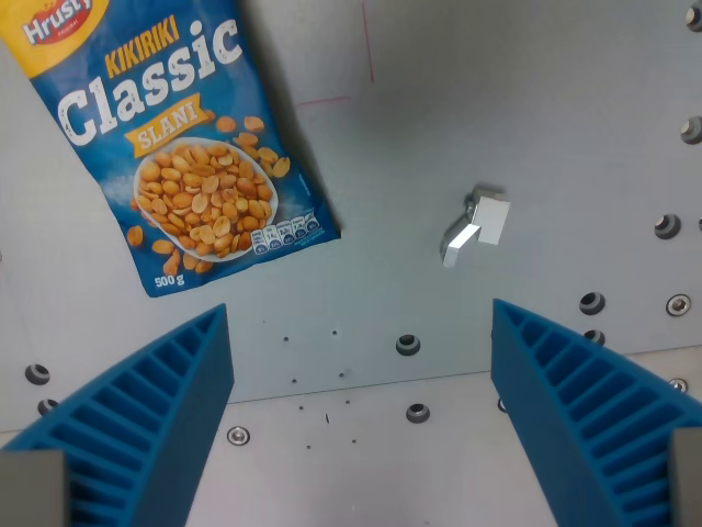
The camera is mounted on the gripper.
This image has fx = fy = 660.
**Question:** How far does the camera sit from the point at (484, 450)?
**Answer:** 20.4 inches

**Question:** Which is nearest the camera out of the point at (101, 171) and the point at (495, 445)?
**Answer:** The point at (101, 171)

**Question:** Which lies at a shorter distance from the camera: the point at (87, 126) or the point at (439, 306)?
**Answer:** The point at (87, 126)

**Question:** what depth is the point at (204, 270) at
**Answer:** 17.1 inches

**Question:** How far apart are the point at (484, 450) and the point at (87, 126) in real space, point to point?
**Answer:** 14.3 inches

